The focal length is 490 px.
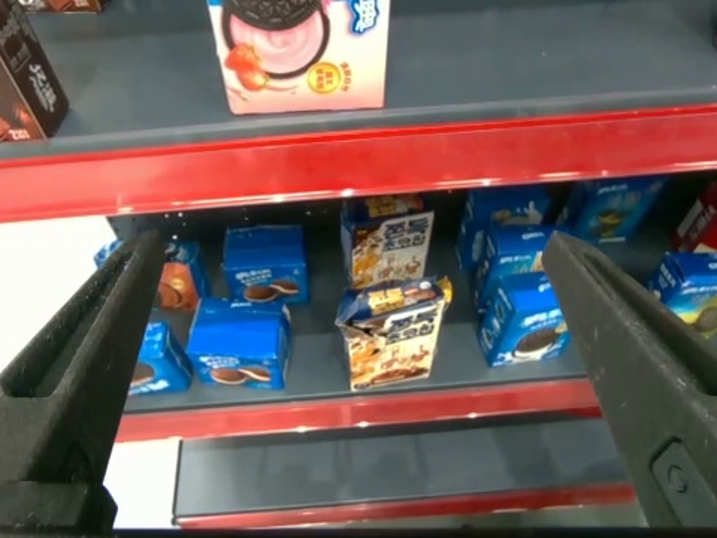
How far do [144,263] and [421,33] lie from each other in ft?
1.01

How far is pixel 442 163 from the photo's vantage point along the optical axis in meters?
0.30

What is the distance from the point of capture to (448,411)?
0.63 meters

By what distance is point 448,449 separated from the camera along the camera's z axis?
38.16 inches

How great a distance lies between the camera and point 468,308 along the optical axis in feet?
2.23

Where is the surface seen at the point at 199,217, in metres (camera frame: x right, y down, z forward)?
(-0.232, -0.075, 0.694)

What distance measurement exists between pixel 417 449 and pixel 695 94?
0.80 m

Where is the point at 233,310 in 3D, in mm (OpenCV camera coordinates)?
(-149, 49, 570)

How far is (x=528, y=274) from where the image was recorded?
58.5 cm

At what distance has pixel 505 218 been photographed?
63.6 centimetres

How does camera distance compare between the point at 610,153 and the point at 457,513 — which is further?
the point at 457,513

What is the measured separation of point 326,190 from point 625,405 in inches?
9.00

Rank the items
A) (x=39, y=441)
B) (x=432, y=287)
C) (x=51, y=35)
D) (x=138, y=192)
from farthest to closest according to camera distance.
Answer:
1. (x=432, y=287)
2. (x=51, y=35)
3. (x=138, y=192)
4. (x=39, y=441)

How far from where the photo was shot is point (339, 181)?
29.9cm

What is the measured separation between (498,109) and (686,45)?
155mm

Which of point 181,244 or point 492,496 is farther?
point 492,496

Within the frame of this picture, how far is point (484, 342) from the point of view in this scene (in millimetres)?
634

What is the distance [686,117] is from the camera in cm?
30.9

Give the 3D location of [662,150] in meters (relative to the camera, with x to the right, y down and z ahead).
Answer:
(0.187, -0.073, 0.318)

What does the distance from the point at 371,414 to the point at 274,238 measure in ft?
0.85

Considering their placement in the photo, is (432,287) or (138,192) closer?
(138,192)

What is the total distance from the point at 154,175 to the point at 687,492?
282 millimetres

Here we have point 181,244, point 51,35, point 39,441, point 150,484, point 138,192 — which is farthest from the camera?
point 150,484
